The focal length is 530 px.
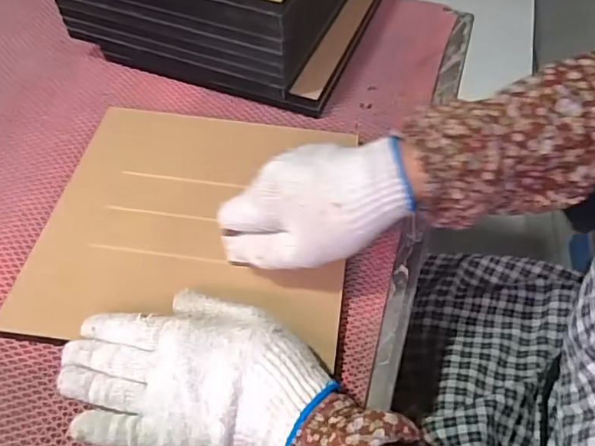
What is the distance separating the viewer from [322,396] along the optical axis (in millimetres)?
309

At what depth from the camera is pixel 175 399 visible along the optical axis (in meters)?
0.325

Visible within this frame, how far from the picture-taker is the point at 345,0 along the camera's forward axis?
0.606 metres

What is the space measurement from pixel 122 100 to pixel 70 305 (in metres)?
0.239

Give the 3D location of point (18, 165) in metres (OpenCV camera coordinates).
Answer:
(-0.255, -0.052, 0.498)

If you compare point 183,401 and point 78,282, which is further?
point 78,282

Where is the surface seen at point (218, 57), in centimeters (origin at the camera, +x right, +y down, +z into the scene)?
(-7.4, -15.6, 51.5)

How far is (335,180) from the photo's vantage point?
1.164 ft

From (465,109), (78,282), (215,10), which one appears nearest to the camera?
(465,109)

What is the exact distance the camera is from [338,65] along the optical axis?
57.6 centimetres

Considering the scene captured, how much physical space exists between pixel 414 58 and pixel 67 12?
36.1 centimetres

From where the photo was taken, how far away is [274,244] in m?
0.370

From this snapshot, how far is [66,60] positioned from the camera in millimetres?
585

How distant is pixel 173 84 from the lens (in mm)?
566

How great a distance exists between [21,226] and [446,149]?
351 mm

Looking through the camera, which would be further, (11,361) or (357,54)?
(357,54)

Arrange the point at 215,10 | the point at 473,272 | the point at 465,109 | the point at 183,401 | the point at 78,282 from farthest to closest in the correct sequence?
1. the point at 473,272
2. the point at 215,10
3. the point at 78,282
4. the point at 465,109
5. the point at 183,401

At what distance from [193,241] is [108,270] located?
0.222 ft

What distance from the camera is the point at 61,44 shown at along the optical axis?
59.9 centimetres

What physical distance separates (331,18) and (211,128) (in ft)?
0.642

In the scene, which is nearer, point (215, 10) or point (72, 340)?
point (72, 340)

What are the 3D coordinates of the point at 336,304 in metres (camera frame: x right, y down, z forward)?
(0.030, 0.062, 0.402)

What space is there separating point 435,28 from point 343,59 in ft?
0.434
